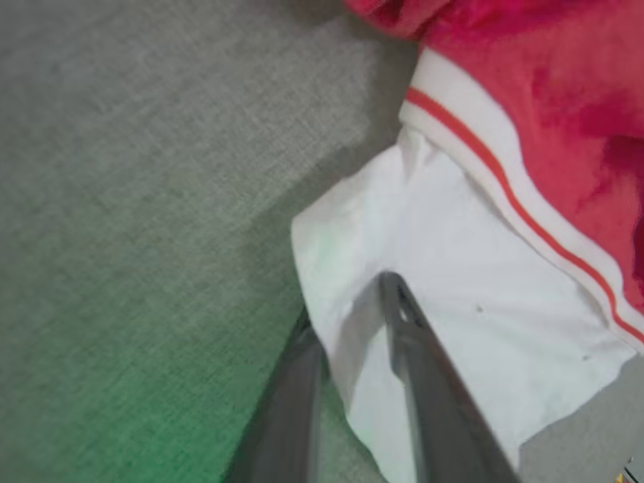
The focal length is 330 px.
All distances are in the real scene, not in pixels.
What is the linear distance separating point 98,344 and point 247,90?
0.277ft

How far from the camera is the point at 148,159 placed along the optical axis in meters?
0.10

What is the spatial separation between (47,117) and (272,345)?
0.09 meters

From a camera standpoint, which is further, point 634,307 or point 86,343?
point 634,307

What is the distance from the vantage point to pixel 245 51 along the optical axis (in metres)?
0.10

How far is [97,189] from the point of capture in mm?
97

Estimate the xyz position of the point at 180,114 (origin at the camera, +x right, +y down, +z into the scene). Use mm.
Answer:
(-41, -37, 101)

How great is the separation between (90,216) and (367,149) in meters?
0.08

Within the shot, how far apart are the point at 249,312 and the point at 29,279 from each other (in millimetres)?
57

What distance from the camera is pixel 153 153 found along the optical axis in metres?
0.10

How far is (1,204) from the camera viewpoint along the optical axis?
9.2cm

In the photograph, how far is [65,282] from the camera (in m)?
0.10

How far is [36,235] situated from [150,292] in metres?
0.03

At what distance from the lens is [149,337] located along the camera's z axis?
0.328 feet

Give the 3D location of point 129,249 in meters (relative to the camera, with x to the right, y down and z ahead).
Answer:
(-0.053, 0.002, 0.099)

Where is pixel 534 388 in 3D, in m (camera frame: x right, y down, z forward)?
(0.091, 0.063, 0.133)

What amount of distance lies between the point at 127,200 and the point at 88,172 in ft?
0.04

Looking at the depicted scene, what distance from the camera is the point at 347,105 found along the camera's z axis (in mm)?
112

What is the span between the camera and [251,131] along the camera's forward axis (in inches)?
4.15

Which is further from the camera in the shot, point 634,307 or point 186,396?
point 634,307
